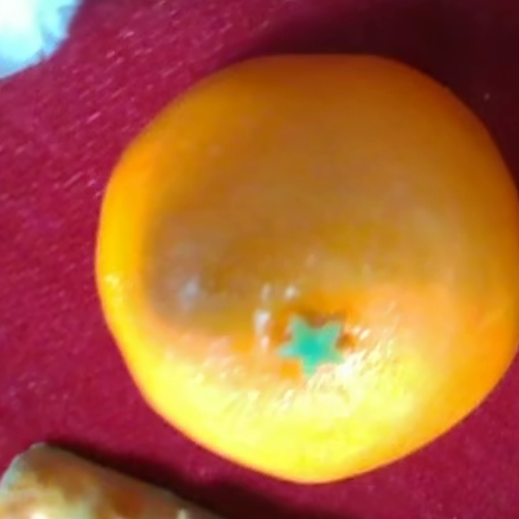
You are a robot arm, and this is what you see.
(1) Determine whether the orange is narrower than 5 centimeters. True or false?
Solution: False.
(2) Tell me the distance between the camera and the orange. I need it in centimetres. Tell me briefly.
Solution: The orange is at a depth of 15.6 centimeters.
